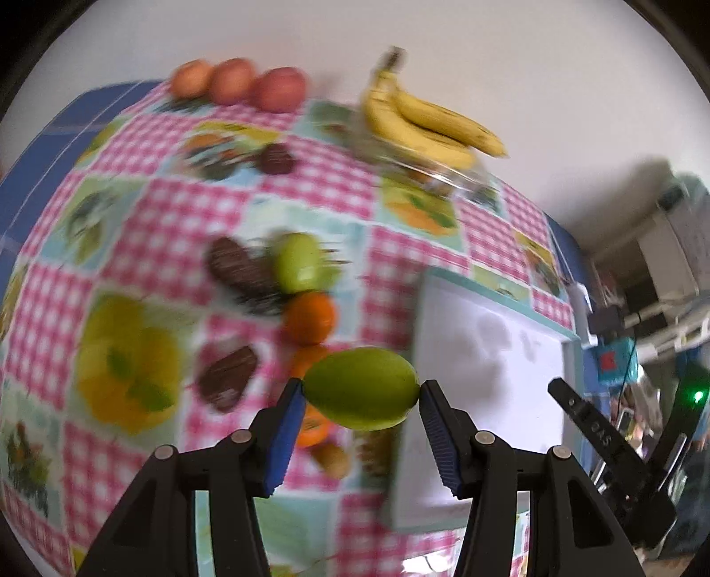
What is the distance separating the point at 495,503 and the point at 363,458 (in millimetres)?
163

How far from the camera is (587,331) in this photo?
1.112 ft

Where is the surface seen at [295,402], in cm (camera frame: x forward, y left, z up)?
(10.1, 2.5, -3.5)

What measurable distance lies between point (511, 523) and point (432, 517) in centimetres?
19.9

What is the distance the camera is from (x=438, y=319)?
25.3cm

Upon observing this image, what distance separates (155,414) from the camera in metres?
0.15

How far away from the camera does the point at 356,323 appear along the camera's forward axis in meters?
0.23

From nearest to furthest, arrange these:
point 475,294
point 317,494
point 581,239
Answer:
point 317,494, point 475,294, point 581,239

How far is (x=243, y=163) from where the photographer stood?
237mm

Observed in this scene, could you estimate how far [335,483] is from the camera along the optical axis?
0.18 meters

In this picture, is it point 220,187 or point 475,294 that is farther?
point 475,294

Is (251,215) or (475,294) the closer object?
(251,215)

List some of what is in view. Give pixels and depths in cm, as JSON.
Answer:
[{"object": "green fruit", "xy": [362, 388], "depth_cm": 10.3}, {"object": "bananas", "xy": [426, 124], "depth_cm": 27.1}, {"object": "oranges", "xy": [309, 317], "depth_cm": 18.2}, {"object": "checked tablecloth", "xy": [311, 186], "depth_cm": 25.3}]

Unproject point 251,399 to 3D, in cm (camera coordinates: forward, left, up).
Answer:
(17.8, 7.8, -6.3)

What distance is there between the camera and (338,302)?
0.23 meters

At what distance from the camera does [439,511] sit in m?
0.19

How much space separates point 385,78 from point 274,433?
34.4 centimetres

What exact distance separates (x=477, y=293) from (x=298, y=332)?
18.5 centimetres
